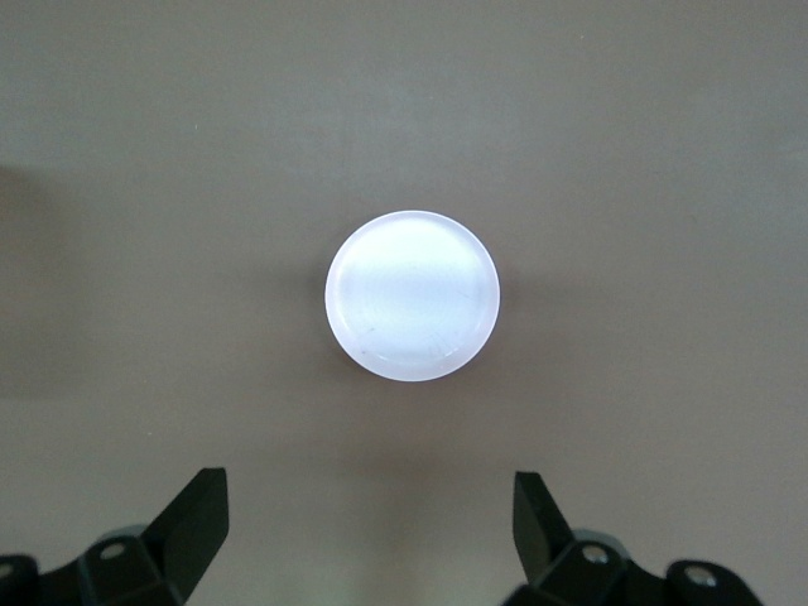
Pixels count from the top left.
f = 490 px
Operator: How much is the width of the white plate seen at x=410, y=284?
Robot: roughly 7.2 inches
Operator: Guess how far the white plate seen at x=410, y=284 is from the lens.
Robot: roughly 20.7 inches
